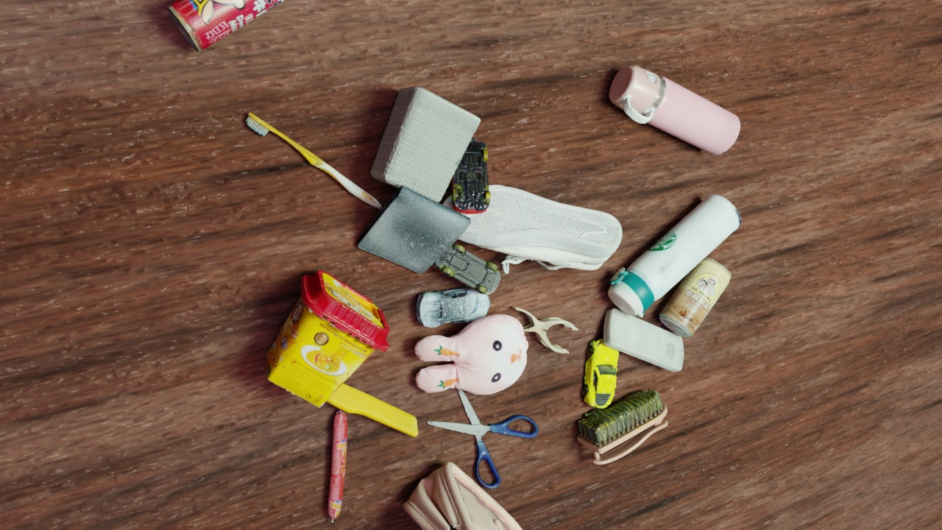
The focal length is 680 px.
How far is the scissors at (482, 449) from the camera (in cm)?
95.6
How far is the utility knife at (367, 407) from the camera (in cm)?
87.8
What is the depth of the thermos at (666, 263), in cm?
100.1
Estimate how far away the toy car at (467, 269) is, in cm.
88.6
